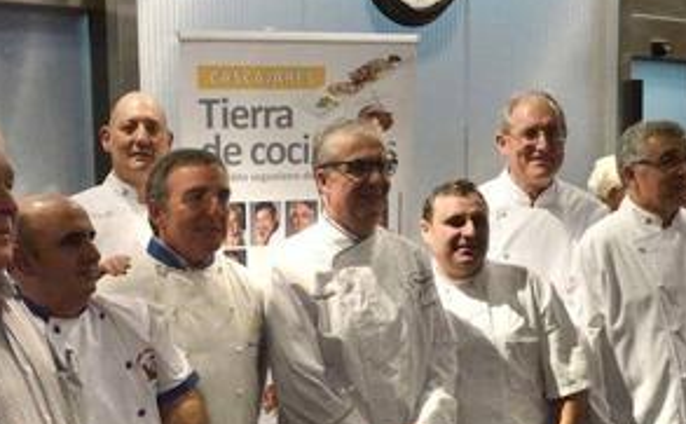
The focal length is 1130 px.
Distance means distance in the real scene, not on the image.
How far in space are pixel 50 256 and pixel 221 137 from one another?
5.80 feet

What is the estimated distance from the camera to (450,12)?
18.5 feet

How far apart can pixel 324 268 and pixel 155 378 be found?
0.56m

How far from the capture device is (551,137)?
3.65m

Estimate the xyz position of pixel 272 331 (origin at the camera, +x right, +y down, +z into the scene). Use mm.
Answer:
(-173, 294, 2768)

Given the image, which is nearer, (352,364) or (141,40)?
(352,364)

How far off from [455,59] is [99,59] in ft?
6.50

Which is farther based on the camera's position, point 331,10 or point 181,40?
point 331,10

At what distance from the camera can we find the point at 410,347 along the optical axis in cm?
279

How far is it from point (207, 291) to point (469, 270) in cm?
73

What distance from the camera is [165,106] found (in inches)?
177

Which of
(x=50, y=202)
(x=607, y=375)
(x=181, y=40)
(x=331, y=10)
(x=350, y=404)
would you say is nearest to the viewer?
(x=50, y=202)

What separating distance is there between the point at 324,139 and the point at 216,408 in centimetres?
74

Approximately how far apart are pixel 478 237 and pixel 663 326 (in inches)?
24.1

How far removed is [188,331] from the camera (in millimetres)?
2639

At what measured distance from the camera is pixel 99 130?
4.37 m

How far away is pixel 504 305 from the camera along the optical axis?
9.82 feet

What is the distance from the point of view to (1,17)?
164 inches

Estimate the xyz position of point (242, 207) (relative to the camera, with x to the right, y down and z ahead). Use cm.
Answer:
(-36, -2, 398)

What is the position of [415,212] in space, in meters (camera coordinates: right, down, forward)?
(0.32, 0.00, 5.09)

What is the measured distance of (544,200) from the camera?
147 inches

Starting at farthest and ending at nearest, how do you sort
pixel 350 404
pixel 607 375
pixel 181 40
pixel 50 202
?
pixel 181 40 → pixel 607 375 → pixel 350 404 → pixel 50 202

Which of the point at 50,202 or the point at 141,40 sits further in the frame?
the point at 141,40
